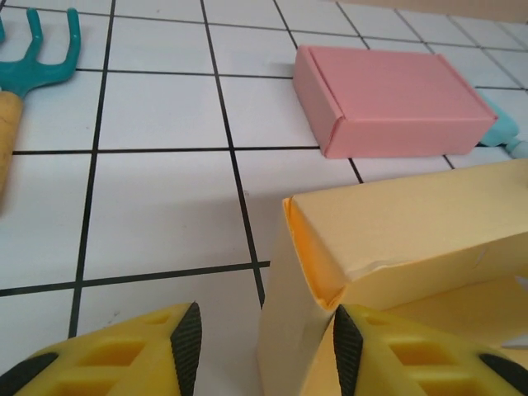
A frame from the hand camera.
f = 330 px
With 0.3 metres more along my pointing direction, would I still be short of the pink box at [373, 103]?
No
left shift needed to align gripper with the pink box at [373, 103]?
No
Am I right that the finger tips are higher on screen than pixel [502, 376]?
Yes
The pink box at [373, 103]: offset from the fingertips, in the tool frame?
Right 0.086 metres; up 0.026 metres; forward 0.198 metres
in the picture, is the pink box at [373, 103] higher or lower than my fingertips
Higher
